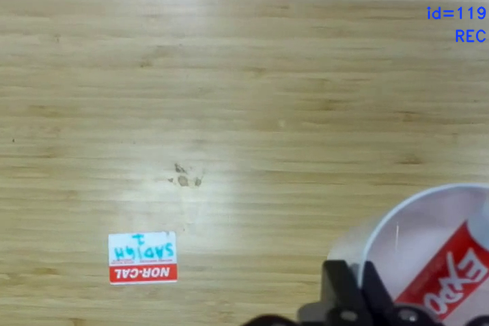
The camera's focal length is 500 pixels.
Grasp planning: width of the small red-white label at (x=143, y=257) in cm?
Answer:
5.1 cm
